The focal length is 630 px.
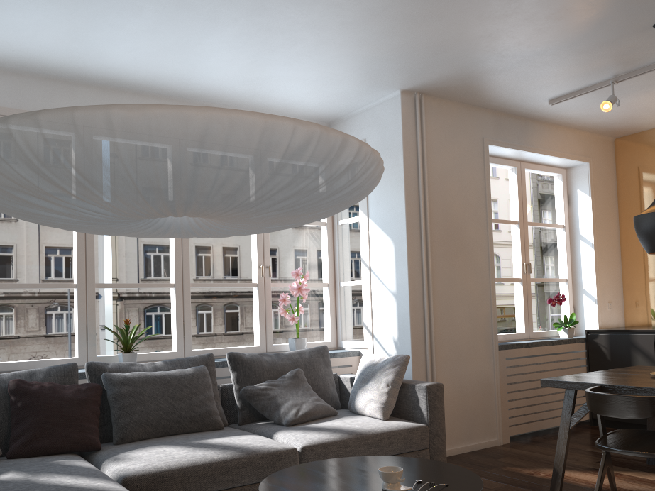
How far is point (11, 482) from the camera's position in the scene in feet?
8.65

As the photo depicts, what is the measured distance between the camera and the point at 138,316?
173ft

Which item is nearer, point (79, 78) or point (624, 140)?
point (79, 78)

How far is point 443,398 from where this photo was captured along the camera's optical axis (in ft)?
13.0

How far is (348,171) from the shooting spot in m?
1.96

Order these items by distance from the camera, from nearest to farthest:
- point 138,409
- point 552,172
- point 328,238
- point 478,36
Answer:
point 138,409, point 478,36, point 328,238, point 552,172

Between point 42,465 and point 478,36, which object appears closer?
point 42,465

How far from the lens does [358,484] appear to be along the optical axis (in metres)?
2.31

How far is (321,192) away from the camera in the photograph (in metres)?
1.99

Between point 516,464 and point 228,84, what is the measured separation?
3.41 m

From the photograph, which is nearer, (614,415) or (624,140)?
(614,415)

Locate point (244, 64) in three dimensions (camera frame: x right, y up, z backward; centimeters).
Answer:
(-55, 120, -425)

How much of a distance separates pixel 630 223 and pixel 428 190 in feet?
8.54

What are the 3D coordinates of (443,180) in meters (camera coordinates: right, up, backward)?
(0.91, 0.51, -4.99)

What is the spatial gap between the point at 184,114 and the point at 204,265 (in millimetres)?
53282

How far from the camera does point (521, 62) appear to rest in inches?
172

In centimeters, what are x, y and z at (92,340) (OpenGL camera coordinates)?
(-160, -65, -426)

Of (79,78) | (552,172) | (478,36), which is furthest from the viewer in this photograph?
(552,172)

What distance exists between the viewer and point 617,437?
332 cm

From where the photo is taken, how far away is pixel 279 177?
1.81 meters

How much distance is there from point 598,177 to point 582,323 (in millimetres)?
1451

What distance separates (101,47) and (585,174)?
4.51 meters

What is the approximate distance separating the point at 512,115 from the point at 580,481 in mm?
3087
